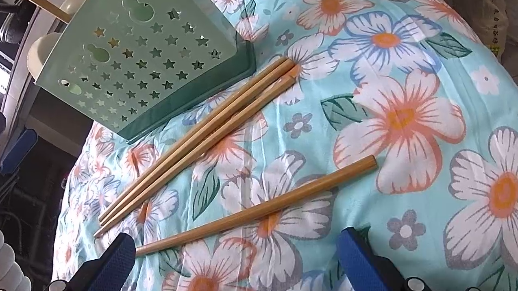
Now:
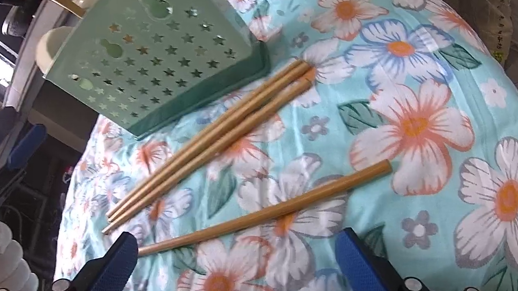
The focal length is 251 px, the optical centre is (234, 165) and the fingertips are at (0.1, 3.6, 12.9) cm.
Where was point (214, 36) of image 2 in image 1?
[197, 37]
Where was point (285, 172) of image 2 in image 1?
[268, 171]
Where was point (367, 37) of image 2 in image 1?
[351, 30]
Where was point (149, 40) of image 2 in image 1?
[134, 43]
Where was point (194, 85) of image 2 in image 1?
[181, 87]
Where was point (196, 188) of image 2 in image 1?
[182, 189]
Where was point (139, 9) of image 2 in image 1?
[122, 13]
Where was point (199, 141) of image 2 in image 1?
[185, 142]
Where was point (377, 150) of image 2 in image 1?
[361, 146]
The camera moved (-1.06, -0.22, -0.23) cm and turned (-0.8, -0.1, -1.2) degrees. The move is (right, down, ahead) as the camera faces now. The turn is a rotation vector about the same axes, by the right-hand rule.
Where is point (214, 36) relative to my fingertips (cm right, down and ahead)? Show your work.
Same point in image 1: (197, 37)
Lens distortion: too large to triangulate
Estimated depth ~ 17.8 cm
Right of the camera ~ -1.6 cm
Down from the camera ~ -10.1 cm
Offset = (right, down, depth) - fingertips = (-1.6, -10.1, 17.8) - (0.1, 3.6, 12.9) = (-1.7, -13.7, 4.9) cm
Between the fingers? no
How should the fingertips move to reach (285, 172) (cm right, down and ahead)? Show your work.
Same point in image 1: (268, 171)
Lens distortion: small
Without the rotation = (268, 171) rotated by (0.8, 0.1, 1.2) degrees = (268, 168)
Disparity in x = 268 - 285 = -17 px
Pixels from centre = 268 - 234 = 34 px
Depth = (focal length * move right - pixels from centre * move ahead) / disparity = (251 * (-1.06) - 34 * (-0.23)) / (-17) = (-266.06 - (-7.82)) / (-17) = -258.24 / (-17) = 15.2 cm
Right of the camera = (x - centre x) * depth / focal length = (285 - 234) * 15.2 / 251 = 3.1 cm
Down from the camera = (y - centre y) * depth / focal length = (172 - 165) * 15.2 / 251 = 0.4 cm
Offset = (right, down, depth) - fingertips = (3.1, 0.4, 15.2) - (0.1, 3.6, 12.9) = (3.0, -3.2, 2.3) cm
Between the fingers? no
